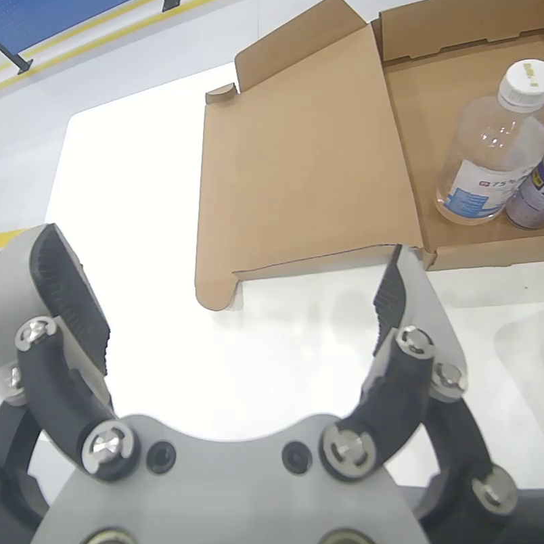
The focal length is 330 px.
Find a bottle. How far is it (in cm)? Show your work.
Location: (504, 133)
Opposite edges: (458, 126), (541, 158)
Apparent size = √((541 − 458)² + (158 − 126)²) = 89 px
Physical size ≈ 6.2 cm
Depth = focal length × physical size / apparent size = 330 × 6.2 / 89 = 23.0 cm
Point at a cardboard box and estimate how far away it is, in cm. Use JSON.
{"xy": [324, 161], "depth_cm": 38.1}
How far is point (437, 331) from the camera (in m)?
0.09
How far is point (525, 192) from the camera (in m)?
0.28
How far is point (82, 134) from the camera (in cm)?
65.0
